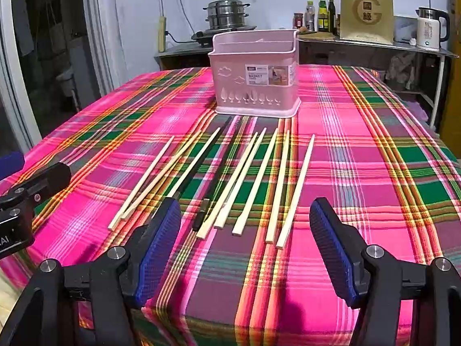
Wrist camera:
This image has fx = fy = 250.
Operator: To keep the kettle in the shot while discarding one half, right or left, which half goes?
Robot: Left.
Operator: If this photo were printed on thin paper and viewed from the front, which side would the kettle be on, right or left?
Robot: Right.
